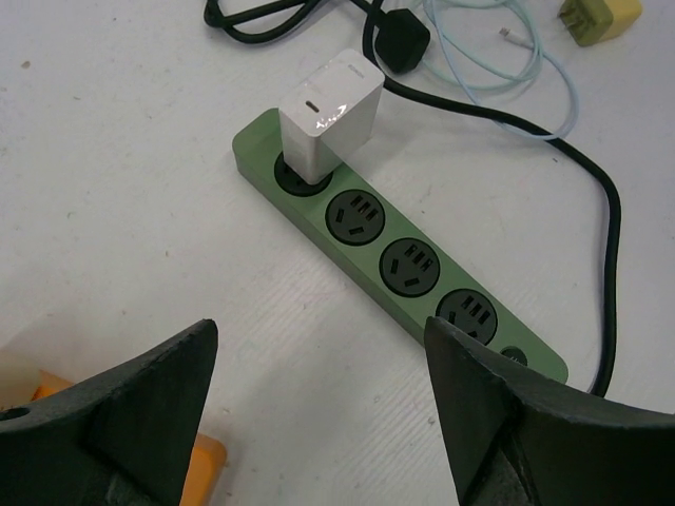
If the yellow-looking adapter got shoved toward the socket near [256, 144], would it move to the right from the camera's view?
No.
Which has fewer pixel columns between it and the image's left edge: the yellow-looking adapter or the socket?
The socket.
